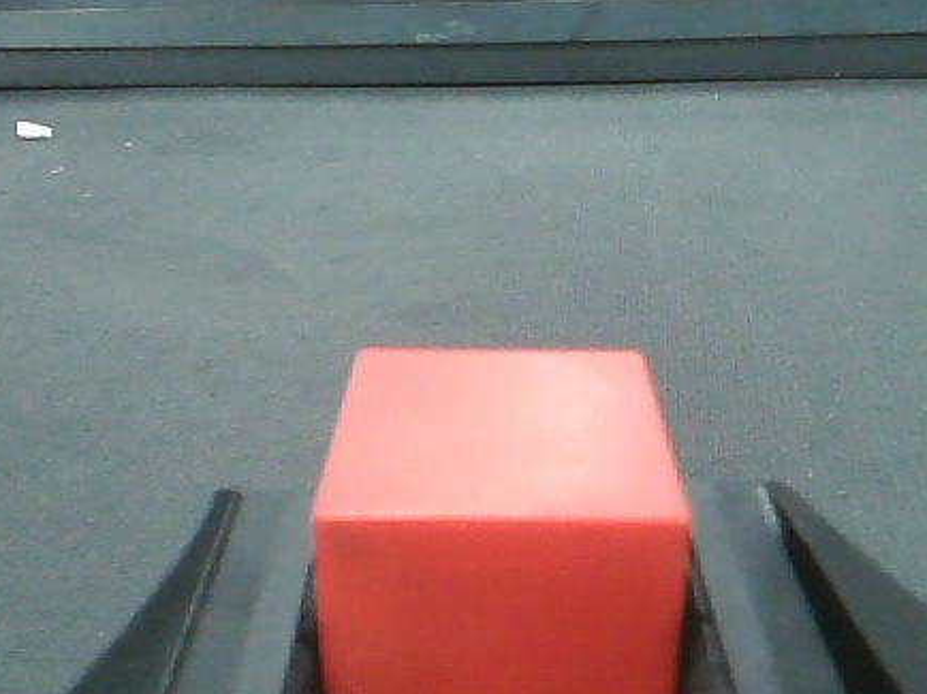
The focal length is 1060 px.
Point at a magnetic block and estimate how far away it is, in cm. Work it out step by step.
Position in the image: (505, 588)
Edge pixels: (315, 574), (690, 574)
Apparent size = 690 - 315 = 375 px
Real size ≈ 3.4 cm
Depth = focal length · real size / apparent size = 1060 · 3.4 / 375 = 9.6 cm
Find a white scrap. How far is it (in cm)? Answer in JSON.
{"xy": [33, 129], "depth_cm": 94.2}
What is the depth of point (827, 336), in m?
0.547
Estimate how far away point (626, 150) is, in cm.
81.8
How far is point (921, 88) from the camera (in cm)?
89.6
